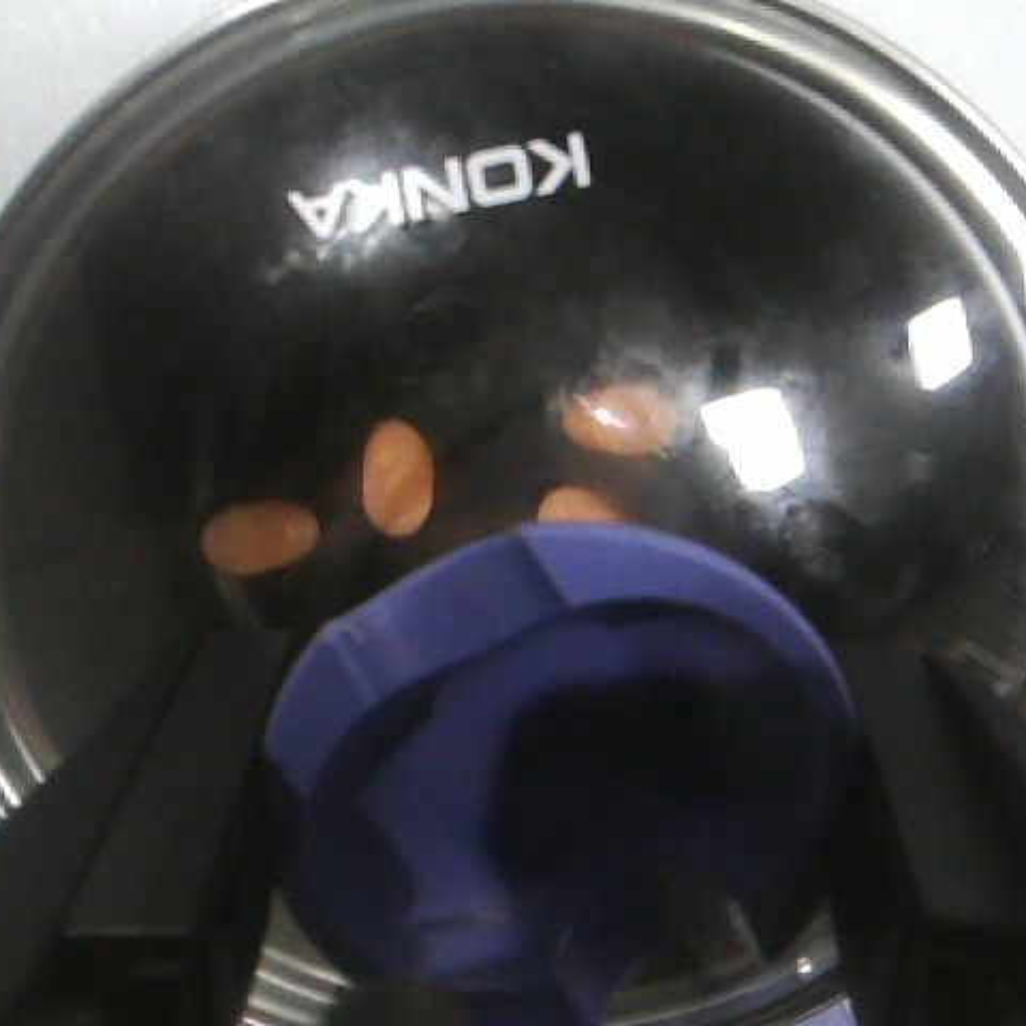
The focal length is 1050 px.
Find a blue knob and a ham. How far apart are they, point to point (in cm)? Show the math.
Blue knob: at (556, 779), depth ≈ 9.7 cm
Ham: at (394, 473), depth ≈ 23.6 cm
Difference in the image plane ≈ 4.6 cm
Depth difference = 23.6 - 9.7 = 13.9 cm
Straight-line distance = √(difference in the image plane² + depth difference²) = √(4.6² + 13.9²) = 14.6 cm
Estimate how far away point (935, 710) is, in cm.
9.8
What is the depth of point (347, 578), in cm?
24.0
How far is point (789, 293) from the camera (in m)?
0.200
